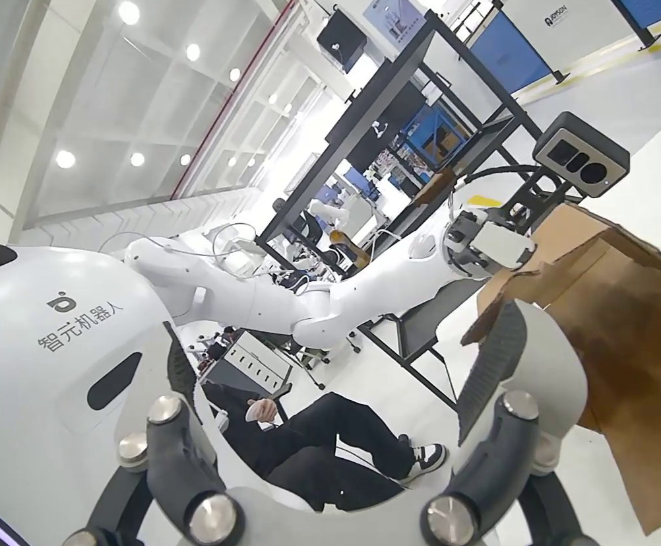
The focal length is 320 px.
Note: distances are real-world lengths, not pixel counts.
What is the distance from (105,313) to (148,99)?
4.779m

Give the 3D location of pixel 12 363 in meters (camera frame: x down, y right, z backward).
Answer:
(0.067, -0.235, -0.227)

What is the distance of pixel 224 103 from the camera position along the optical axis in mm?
5120

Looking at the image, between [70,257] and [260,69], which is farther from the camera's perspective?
[260,69]

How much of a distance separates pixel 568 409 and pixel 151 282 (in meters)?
0.533

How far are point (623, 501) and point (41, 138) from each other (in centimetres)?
439.9

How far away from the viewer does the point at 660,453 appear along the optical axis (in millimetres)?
115

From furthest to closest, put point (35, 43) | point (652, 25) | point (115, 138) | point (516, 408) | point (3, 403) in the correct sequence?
point (115, 138) → point (35, 43) → point (652, 25) → point (3, 403) → point (516, 408)

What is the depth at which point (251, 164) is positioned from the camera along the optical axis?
233.66 inches

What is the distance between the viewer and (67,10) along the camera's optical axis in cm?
266.5

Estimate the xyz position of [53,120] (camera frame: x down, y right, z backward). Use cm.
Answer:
(-145.5, -267.2, -305.9)

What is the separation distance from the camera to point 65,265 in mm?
319

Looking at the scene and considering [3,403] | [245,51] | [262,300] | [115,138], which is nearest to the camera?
[3,403]

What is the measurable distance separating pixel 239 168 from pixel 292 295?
5.867m

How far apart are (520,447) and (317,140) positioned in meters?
5.911

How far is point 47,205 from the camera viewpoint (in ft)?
12.382

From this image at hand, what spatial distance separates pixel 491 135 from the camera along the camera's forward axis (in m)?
0.920

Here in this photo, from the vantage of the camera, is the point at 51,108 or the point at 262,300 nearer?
the point at 262,300

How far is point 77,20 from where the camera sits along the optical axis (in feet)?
8.874

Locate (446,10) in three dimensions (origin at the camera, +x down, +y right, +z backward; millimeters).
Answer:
(-3599, 1580, -4286)

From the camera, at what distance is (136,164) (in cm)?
454.3

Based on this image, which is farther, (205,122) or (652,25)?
(205,122)

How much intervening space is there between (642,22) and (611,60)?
21.91 inches
